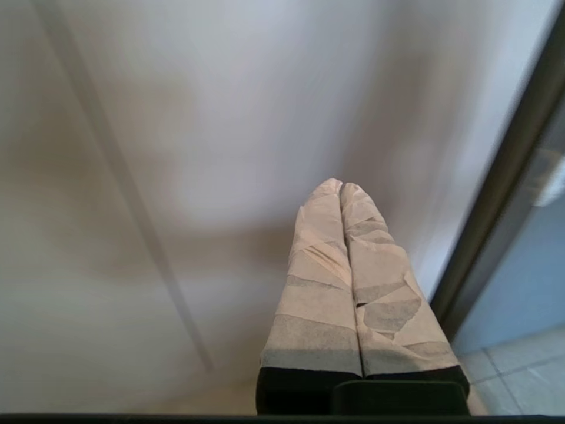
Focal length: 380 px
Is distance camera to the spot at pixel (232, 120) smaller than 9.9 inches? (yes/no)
No
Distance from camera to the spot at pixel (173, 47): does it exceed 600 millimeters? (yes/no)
No
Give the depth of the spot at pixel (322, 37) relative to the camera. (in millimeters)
395 millimeters
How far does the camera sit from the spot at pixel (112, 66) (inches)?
14.7 inches
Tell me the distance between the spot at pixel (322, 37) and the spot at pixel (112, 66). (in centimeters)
20.6 centimeters
